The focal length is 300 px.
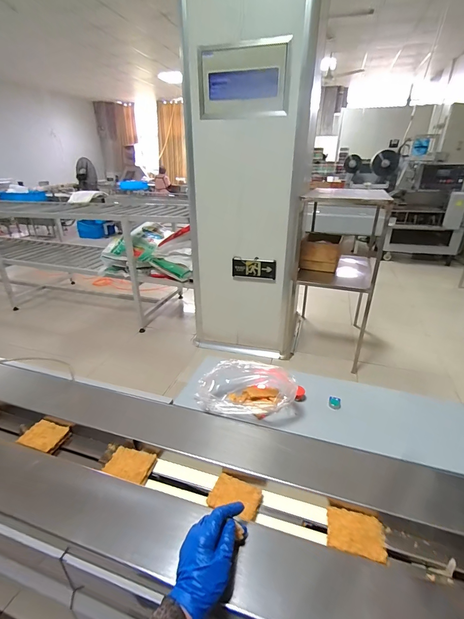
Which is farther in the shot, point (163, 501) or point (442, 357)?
point (442, 357)

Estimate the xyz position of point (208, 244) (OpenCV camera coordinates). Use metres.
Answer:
(-0.168, -0.460, 2.131)

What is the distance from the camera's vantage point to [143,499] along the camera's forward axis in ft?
1.975

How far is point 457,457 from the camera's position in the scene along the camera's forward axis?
788 millimetres

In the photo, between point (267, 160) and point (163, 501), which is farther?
point (267, 160)

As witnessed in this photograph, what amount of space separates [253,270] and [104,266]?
54.61 inches

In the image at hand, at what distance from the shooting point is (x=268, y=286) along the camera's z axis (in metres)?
2.155

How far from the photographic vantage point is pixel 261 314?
7.440 ft

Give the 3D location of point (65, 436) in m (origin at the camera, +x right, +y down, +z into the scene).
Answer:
(-0.391, 0.298, 0.705)

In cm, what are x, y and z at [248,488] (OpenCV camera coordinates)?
(3.2, 34.7, 58.2)

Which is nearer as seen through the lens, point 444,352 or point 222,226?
point 222,226

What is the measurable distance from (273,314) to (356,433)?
142.9 centimetres

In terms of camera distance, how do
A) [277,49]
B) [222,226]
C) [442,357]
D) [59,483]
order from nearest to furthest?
1. [59,483]
2. [277,49]
3. [222,226]
4. [442,357]

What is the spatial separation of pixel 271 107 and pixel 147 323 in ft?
6.578

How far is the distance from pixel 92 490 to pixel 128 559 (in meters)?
0.140

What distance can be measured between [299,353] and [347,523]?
1.918 meters

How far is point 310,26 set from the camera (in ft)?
4.905

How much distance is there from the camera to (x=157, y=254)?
2.404 m

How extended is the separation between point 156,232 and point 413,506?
2616mm

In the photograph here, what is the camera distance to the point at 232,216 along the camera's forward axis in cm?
202.4

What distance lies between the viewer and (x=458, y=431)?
79.0 centimetres

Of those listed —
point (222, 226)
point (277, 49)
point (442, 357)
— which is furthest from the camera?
point (442, 357)

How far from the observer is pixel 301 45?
153.5 centimetres
